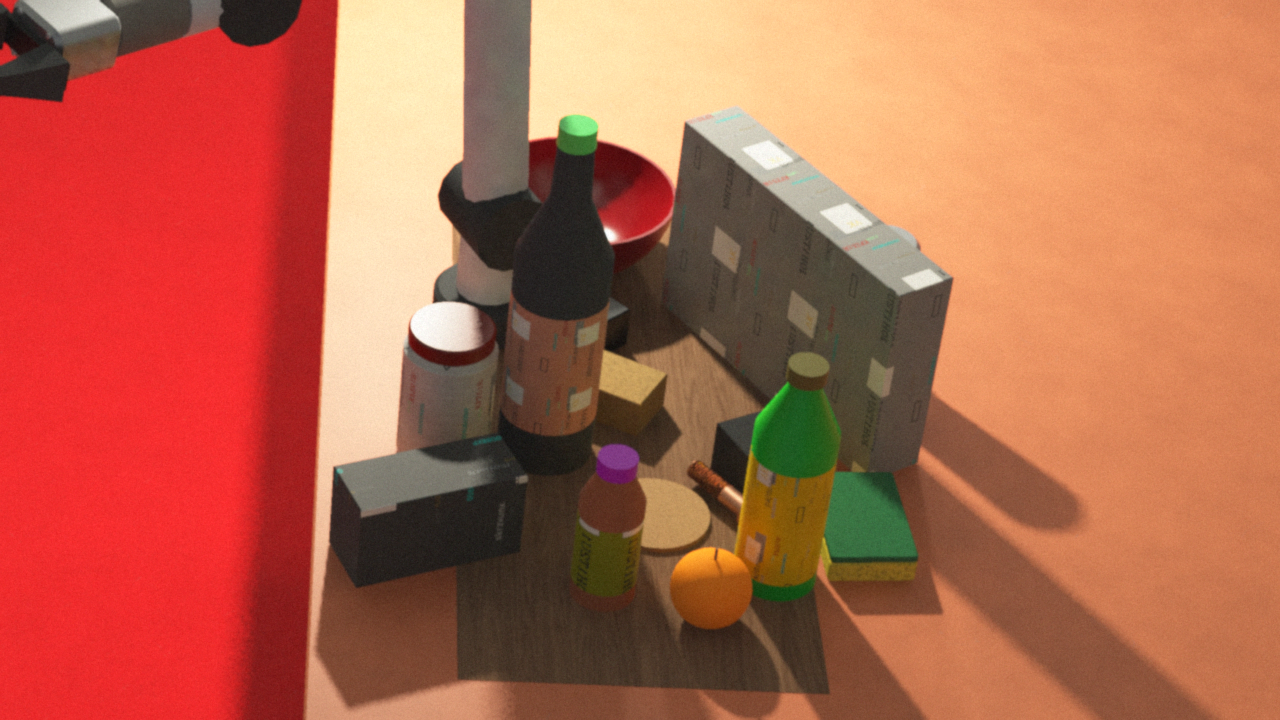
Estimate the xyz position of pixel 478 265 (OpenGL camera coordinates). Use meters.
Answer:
(-0.132, 0.077, -2.574)

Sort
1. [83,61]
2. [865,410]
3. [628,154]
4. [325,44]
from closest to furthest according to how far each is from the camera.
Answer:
[83,61], [865,410], [628,154], [325,44]

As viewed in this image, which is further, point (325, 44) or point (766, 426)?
point (325, 44)

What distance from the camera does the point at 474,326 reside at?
242.0 centimetres

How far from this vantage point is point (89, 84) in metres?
4.115

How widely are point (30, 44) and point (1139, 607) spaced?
93.4 cm

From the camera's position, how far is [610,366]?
2.548 meters

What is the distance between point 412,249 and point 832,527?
1.643 ft

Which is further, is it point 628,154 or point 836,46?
point 836,46

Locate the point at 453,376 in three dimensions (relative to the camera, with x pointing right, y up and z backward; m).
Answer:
(-0.142, -0.013, -2.400)

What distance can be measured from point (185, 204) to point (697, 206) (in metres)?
1.452

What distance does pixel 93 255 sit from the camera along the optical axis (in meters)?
3.805

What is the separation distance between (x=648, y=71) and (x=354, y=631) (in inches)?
33.85

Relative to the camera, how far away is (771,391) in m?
2.584

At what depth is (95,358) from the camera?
3640mm

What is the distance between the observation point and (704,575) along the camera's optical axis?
2.316 meters

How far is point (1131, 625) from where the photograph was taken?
240.4 centimetres
